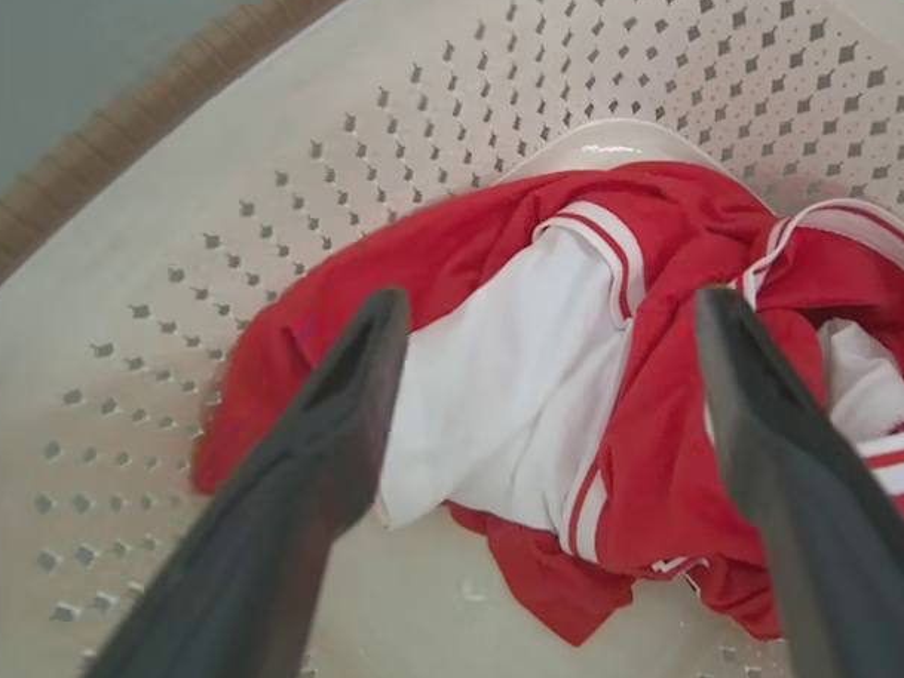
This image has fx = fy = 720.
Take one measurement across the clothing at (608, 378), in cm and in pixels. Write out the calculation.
Actual size ≈ 16.5 cm
Opposite edges: (553, 628), (657, 164)
Apparent size = sqrt((657 - 553)^2 + (628 - 164)^2) = 476 px
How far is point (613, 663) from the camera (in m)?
0.253
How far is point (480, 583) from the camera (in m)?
0.258
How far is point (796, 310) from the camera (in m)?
0.255
